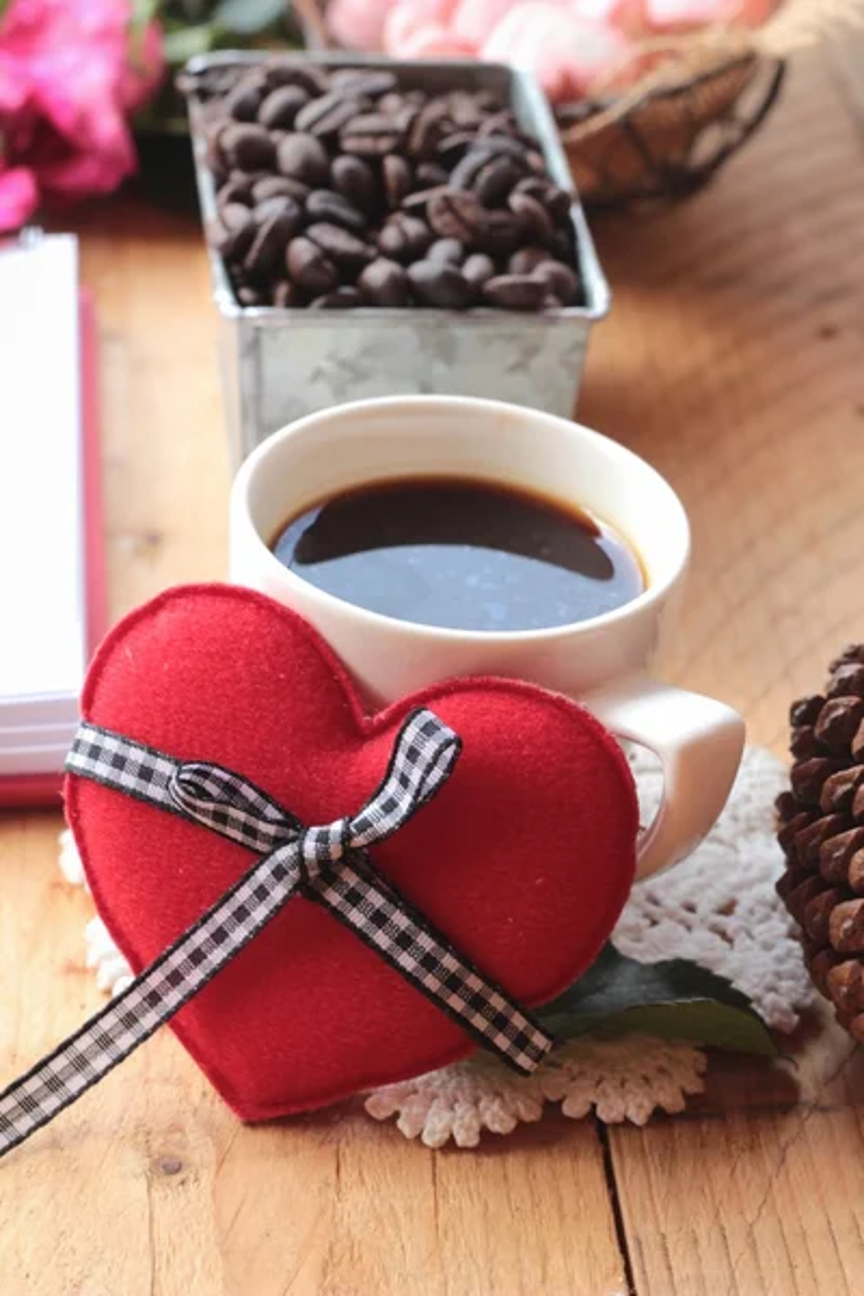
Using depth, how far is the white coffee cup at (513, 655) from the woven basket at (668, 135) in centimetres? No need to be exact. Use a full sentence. The real-world distance between the white coffee cup at (513, 655) and the woven basket at (668, 135) is approximately 26 cm.
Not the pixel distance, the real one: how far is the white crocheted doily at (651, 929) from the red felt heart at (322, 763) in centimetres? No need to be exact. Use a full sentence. Taking depth into account, the white crocheted doily at (651, 929) and the red felt heart at (322, 763) are 8 cm apart.
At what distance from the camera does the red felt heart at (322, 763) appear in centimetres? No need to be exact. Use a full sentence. The distance from the camera to the red felt heart at (322, 763) is 44 cm.
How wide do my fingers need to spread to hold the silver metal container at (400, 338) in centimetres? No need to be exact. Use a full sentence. To fit around the silver metal container at (400, 338), the fingers should spread 9 cm.
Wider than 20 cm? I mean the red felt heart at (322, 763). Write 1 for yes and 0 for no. 0
